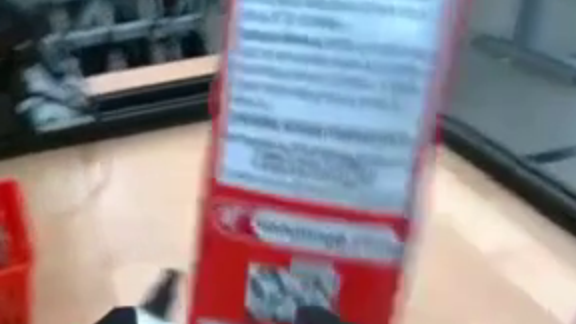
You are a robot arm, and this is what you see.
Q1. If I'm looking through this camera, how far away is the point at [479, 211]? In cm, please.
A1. It's roughly 50.6 cm from the lens.

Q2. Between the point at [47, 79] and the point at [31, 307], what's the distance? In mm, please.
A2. That's roughly 313 mm.

